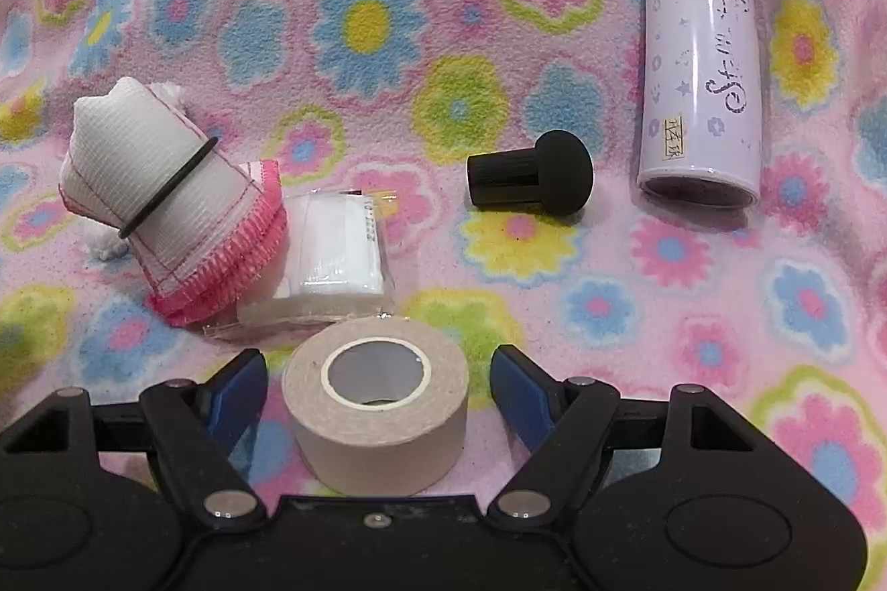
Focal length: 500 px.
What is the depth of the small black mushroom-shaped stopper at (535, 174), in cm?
22.0
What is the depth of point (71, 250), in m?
0.22
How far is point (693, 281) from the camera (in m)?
0.17
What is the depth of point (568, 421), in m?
0.08
